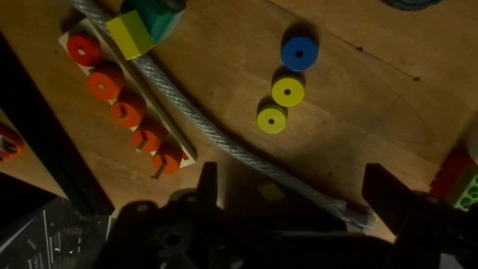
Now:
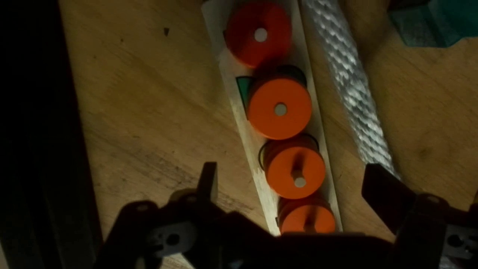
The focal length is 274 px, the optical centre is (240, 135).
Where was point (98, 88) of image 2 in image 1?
[43, 82]
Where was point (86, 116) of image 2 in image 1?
[45, 96]
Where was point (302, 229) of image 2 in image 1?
[144, 142]
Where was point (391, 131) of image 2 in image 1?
[186, 84]
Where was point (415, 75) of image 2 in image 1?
[182, 50]
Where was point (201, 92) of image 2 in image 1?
[84, 78]
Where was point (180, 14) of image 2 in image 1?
[57, 42]
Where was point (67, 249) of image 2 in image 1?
[63, 158]
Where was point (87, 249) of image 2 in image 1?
[71, 158]
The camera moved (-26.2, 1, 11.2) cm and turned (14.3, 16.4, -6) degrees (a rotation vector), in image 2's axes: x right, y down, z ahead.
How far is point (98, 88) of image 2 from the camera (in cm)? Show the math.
Same point in image 1: (43, 82)
Lens distortion: small
Corrected for the turn = (43, 82) rotated by (-14.3, -16.4, 6) degrees = (-96, 115)
Shift in x = -96 - 98 = -194 px
Pixels from centre = -96 - 240 = -336 px
Depth = (focal length × move right - pixels from centre × move ahead) / shift = (274 × (-26.2) - (-336) × 11.2) / (-194) = (-7178.8 - (-3763.2)) / (-194) = -3415.6 / (-194) = 17.6 cm
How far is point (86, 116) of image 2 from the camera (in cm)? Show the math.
Same point in image 1: (45, 96)
Lens distortion: small
Corrected for the turn = (45, 96) rotated by (-14.3, -16.4, 6) degrees = (-99, 133)
Shift in x = -99 - 86 = -185 px
Pixels from centre = -99 - 240 = -339 px
Depth = (focal length × move right - pixels from centre × move ahead) / shift = (274 × (-26.2) - (-339) × 11.2) / (-185) = (-7178.8 - (-3796.8)) / (-185) = -3382 / (-185) = 18.3 cm
